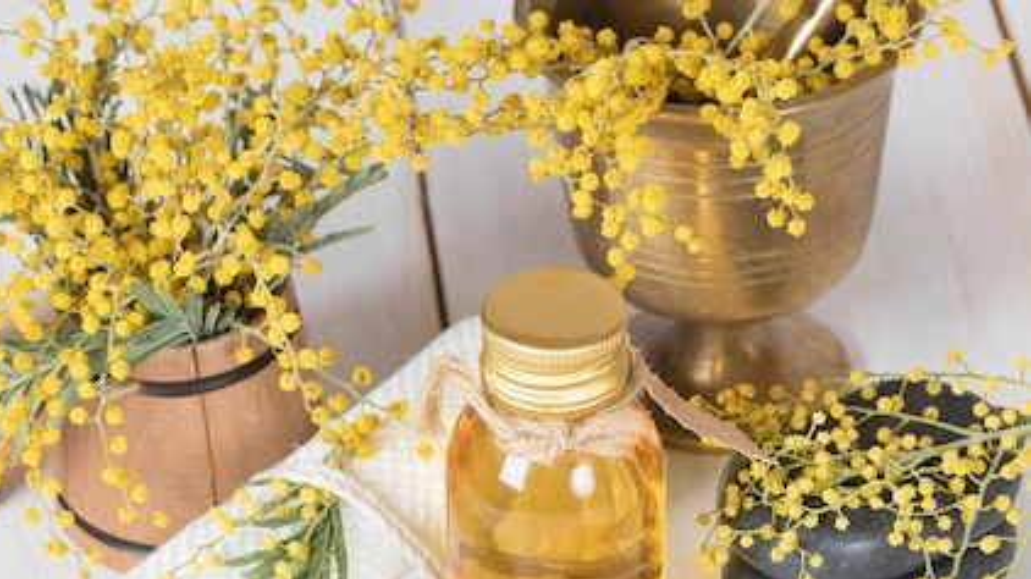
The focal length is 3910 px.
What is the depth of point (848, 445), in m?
0.94
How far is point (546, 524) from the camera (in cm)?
92.3
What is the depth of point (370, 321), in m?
1.09
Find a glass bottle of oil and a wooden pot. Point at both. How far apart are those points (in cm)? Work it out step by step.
Glass bottle of oil: pixel (555, 538), depth ≈ 92.6 cm
Wooden pot: pixel (179, 443), depth ≈ 98.1 cm
Gap in the image plane ≈ 9.3 cm
Depth gap = 98.1 − 92.6 = 5.5 cm
Straight-line distance = √(gap in the image plane² + depth gap²) = √(9.3² + 5.5²) = 10.8 cm
